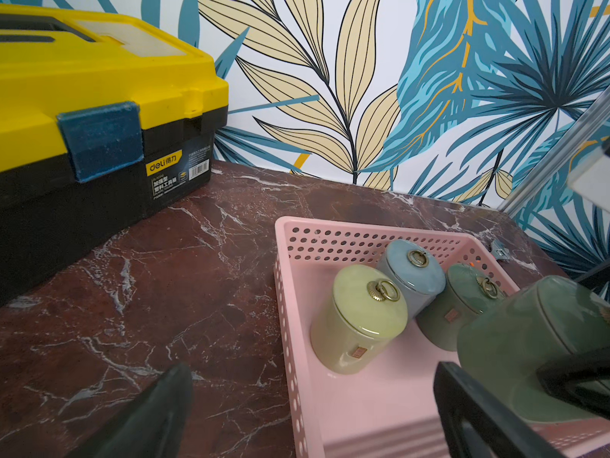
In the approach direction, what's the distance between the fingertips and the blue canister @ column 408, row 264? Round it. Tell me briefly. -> 19 cm in the pointing direction.
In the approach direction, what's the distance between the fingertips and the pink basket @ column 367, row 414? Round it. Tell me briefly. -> 9 cm in the pointing direction.
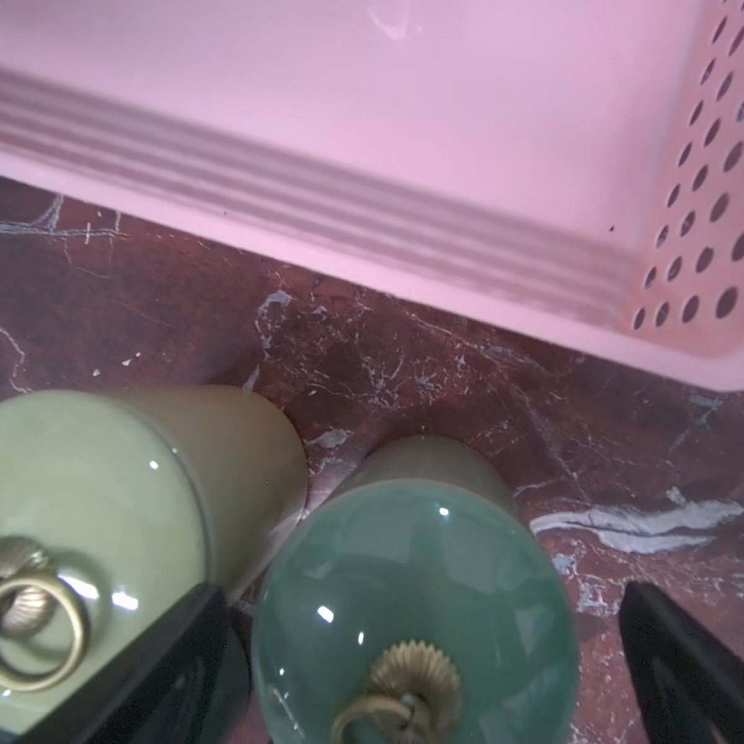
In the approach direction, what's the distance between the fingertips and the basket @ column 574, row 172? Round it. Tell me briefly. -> 13 cm in the pointing direction.
